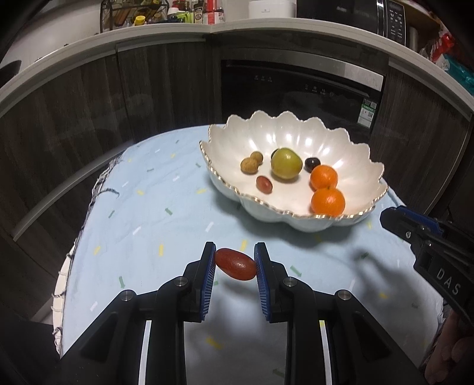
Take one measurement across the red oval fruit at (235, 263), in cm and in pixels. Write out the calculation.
Physical size: about 1.7 cm
Edges: (230, 276), (240, 252)
Apparent size = sqrt((240 - 230)^2 + (276 - 252)^2) = 26 px
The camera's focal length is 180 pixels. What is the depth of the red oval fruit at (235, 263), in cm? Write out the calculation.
Distance = focal length * physical size / apparent size = 180 * 1.7 / 26 = 11.8 cm
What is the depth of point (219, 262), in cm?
11.2
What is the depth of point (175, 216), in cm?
23.2
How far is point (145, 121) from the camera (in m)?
0.53
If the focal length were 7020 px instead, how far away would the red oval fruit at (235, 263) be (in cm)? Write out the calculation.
Distance = focal length * physical size / apparent size = 7020 * 1.7 / 26 = 459.0 cm
